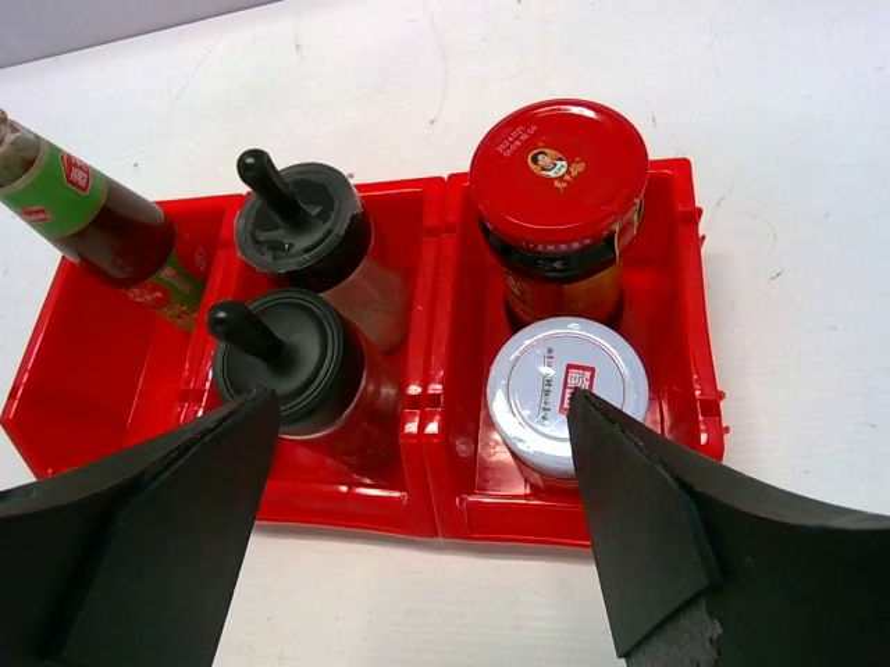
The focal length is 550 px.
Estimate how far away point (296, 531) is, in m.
0.312
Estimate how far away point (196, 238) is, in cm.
32.7
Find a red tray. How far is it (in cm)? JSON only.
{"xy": [483, 499], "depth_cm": 24.8}
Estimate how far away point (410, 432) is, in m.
0.236
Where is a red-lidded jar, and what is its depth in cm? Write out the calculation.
Location: (561, 170)
Edges: (480, 215), (641, 207)
Apparent size = sqrt((641 - 480)^2 + (215 - 207)^2) = 161 px
True size: about 5.7 cm
Depth = focal length * true size / apparent size = 550 * 5.7 / 161 = 19.5 cm
